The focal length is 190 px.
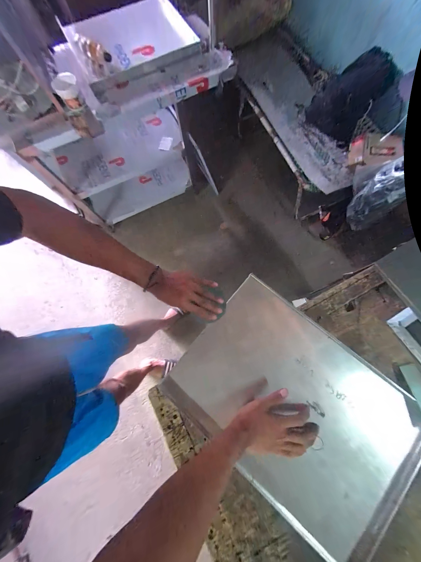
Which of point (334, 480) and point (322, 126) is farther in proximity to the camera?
point (322, 126)

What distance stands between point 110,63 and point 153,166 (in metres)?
0.471

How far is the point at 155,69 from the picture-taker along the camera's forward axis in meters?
0.807

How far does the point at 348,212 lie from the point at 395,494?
108.5cm

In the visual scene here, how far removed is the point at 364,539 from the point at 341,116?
1820 mm

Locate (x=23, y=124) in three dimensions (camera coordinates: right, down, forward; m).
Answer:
(-0.809, -0.677, 0.835)

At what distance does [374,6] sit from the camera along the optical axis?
1.021 metres

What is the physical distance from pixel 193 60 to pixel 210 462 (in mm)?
1345

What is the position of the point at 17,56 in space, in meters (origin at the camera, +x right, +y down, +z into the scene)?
(-0.897, -1.041, 0.896)

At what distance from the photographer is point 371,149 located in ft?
3.607

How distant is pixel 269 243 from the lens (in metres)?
1.631

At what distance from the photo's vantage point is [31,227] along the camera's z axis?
32.7cm

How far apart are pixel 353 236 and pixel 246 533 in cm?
151.8

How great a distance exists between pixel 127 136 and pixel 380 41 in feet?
4.898

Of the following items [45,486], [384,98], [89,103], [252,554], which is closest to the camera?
[252,554]

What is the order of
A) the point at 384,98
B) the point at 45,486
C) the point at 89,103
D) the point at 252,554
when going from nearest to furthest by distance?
the point at 252,554, the point at 89,103, the point at 45,486, the point at 384,98

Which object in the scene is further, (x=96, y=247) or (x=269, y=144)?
(x=269, y=144)

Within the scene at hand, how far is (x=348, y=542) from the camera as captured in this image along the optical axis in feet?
1.200

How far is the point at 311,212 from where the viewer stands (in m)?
1.424

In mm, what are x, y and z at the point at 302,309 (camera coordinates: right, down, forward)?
(228, 71, 481)

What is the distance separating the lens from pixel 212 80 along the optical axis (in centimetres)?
82.3

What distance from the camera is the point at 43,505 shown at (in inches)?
35.87

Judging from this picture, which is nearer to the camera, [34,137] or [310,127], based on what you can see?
[34,137]
